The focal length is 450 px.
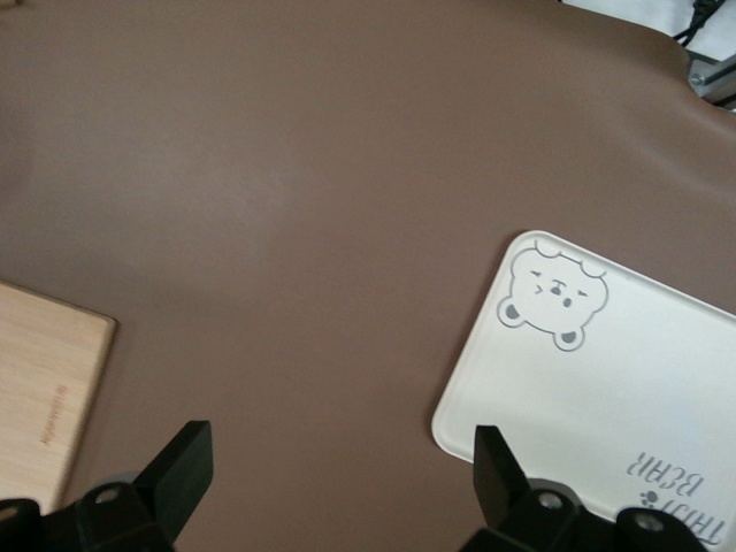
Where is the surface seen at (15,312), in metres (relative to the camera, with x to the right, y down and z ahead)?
(-0.389, 0.034, 0.483)

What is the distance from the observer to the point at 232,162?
1.613 ft

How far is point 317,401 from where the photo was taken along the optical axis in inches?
19.74

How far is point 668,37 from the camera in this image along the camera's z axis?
49.4cm

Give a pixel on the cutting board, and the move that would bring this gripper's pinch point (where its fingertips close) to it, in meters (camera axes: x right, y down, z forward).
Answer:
[47,380], offset (-0.345, 0.047, 0.321)

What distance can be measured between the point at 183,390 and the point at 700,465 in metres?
0.596

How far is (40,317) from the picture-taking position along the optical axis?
0.483m

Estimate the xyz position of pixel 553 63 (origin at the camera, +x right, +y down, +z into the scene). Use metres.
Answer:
(0.203, -0.242, 0.492)

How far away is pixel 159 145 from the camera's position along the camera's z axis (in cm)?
49.0

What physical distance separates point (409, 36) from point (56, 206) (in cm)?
43.5

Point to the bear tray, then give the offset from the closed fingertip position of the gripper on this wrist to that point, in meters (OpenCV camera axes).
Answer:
(598, 368), offset (0.267, 0.037, 0.337)

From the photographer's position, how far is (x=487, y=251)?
1.638 feet

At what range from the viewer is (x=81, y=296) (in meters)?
0.494

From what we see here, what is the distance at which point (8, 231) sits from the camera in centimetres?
49.1

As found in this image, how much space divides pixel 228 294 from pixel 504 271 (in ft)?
1.013

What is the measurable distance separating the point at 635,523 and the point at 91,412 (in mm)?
558
